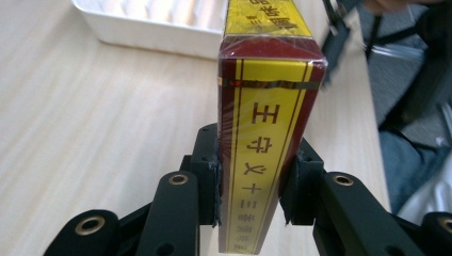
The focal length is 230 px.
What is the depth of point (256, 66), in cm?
5.5
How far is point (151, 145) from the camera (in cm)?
23.4
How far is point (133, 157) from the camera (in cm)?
22.7
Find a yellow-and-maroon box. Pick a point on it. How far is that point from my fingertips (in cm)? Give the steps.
Where the fingertips would meet: pixel (245, 143), depth: about 11.4 cm
Yellow-and-maroon box: pixel (272, 62), depth: about 5.4 cm
Forward = object depth - fingertip depth = 5.4 - 11.4 = -6.0 cm
Right of the fingertips: about 0.1 cm
Down from the fingertips: about -2.3 cm
Distance = sqrt(forward^2 + right^2 + down^2) = sqrt((-6.0)^2 + 0.1^2 + (-2.3)^2) = 6.4 cm
